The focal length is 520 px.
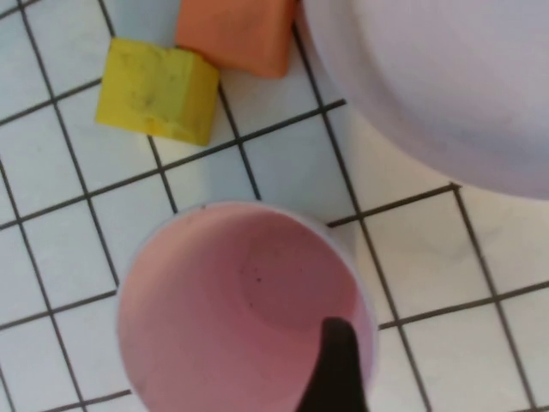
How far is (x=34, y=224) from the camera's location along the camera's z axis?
309 mm

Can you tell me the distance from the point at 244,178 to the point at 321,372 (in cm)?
19.3

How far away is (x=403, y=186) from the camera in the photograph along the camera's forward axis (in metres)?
0.255

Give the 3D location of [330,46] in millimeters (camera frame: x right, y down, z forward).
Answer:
(29, -77, 243)

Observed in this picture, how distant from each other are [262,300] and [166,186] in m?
0.082

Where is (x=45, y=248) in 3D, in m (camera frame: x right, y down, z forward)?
(-0.131, 0.022, 0.308)

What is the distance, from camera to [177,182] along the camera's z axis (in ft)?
0.934

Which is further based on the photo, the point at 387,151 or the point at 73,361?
the point at 73,361

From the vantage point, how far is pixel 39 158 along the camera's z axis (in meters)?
0.305

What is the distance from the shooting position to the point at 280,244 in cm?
27.0

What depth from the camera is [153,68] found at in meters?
0.232

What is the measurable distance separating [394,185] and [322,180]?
0.116 ft

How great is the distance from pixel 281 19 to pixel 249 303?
0.467 feet

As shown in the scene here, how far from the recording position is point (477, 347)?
251mm

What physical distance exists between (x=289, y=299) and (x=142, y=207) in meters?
0.097

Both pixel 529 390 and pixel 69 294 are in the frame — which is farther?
pixel 69 294

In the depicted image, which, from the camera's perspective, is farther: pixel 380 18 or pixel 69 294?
pixel 69 294

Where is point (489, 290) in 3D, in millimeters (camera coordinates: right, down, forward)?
(105, 37, 248)

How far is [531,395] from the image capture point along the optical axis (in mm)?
247

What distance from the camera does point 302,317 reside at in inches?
10.60

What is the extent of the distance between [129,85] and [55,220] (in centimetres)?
11.2
